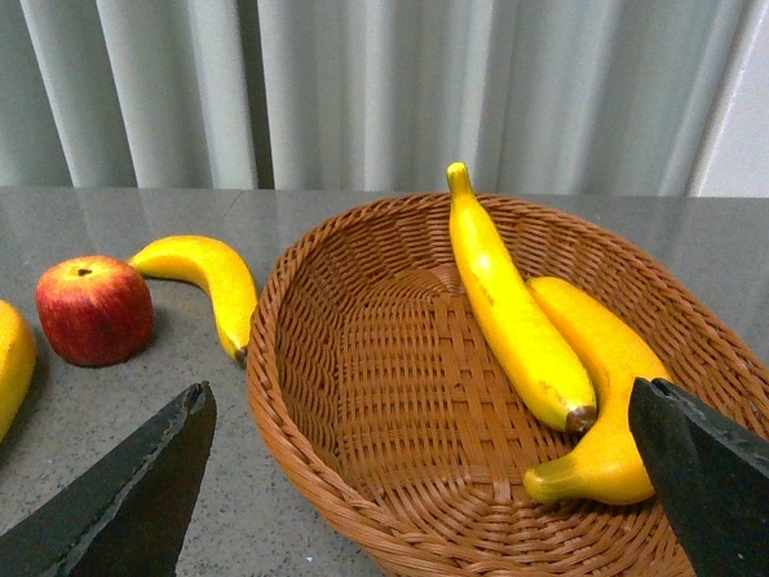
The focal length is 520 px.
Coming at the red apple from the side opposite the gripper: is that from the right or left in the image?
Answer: left
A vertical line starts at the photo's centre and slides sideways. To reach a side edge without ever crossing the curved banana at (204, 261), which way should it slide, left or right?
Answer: right
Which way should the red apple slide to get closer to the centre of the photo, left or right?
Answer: right
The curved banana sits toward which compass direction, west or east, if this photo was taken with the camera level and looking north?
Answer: west
